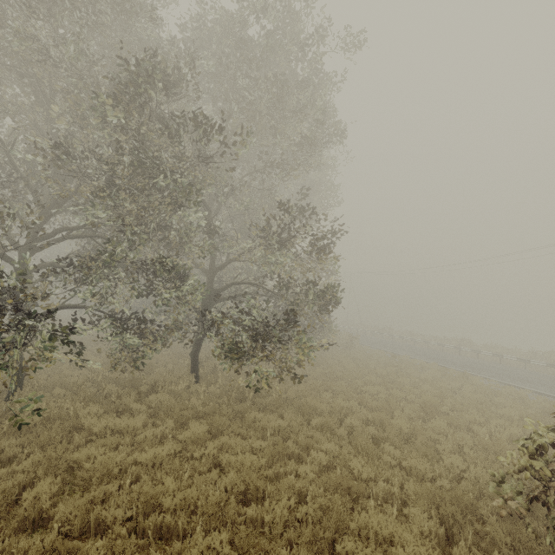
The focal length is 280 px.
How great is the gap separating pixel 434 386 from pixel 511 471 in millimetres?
9801

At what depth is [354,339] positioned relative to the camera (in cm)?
2611

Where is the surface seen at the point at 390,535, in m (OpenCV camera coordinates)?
(1.84, 4.21, 4.52)

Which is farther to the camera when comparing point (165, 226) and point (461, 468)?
point (165, 226)

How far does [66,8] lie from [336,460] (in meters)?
13.6

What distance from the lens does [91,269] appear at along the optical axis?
27.2ft

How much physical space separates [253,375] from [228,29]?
12160 millimetres

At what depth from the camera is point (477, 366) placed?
21.6 meters

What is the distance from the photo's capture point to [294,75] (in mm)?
12000

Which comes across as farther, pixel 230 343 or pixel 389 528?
pixel 230 343

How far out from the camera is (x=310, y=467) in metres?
6.50

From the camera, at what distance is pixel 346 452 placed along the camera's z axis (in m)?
6.83

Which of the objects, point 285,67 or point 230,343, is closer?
point 230,343

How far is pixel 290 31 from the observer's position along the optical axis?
1152 cm

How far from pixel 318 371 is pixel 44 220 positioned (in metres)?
14.0

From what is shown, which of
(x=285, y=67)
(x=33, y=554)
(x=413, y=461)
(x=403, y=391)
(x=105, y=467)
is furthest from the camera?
(x=403, y=391)

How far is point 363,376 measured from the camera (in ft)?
52.4

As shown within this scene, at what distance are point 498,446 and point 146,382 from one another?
11.7 m

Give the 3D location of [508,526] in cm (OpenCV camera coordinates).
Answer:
(398, 429, 477)

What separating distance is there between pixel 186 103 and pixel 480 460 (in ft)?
50.3

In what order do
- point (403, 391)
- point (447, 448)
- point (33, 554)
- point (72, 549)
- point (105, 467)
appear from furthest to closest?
point (403, 391) > point (447, 448) > point (105, 467) > point (72, 549) > point (33, 554)

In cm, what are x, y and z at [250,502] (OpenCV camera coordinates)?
(-55, 453, 559)

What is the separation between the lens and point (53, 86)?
834cm
